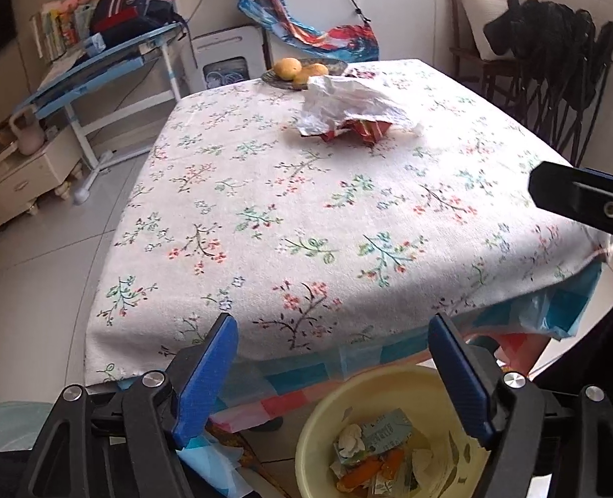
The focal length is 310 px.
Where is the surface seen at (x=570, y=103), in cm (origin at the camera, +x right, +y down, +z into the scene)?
(89.2, -49.3, 67.0)

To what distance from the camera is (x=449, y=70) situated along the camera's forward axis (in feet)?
4.133

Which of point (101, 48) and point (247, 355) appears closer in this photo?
point (247, 355)

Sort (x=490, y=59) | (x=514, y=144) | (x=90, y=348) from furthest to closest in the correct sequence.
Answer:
(x=490, y=59) > (x=514, y=144) > (x=90, y=348)

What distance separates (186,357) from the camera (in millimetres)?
88

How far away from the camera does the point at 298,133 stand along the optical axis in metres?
0.345

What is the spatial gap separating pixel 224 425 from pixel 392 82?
1.851 feet

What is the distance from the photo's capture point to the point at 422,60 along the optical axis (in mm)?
1223

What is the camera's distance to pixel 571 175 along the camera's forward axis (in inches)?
3.00

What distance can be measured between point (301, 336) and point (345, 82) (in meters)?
0.262

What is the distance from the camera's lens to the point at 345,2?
0.976m

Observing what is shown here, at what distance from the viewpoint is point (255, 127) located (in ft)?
1.220

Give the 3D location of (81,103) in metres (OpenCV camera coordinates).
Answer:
(-1.214, -0.743, 1.170)

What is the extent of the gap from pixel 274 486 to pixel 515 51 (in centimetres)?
143.3

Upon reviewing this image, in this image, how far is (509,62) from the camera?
0.927 m

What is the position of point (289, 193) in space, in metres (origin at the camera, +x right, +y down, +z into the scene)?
(-0.015, -0.048, 0.268)

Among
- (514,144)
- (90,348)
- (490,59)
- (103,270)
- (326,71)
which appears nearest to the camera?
(90,348)

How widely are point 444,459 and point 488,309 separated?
0.909 feet

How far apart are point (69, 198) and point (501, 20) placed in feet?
6.831

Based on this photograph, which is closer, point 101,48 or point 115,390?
point 115,390

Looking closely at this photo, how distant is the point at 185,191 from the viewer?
0.967 feet

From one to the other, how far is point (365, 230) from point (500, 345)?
347 millimetres

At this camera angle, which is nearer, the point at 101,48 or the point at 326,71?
the point at 326,71
